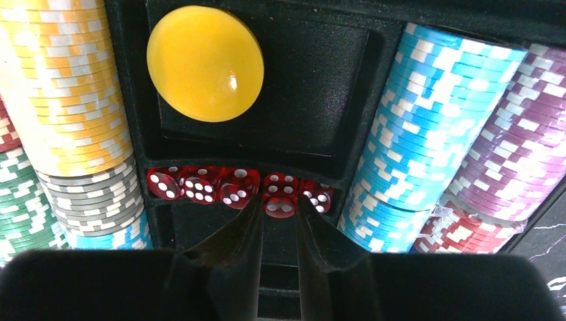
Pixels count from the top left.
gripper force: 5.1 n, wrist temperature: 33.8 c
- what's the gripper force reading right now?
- 5.1 n
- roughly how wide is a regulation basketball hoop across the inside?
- it's about 18 inches across, or around 46 cm.
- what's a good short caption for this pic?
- gripper reaching into a poker chip case
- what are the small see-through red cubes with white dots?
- dice
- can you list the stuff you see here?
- there are stacks of colored poker chips, some red dice, a round yellow disc, a black tray and a dark gripper.
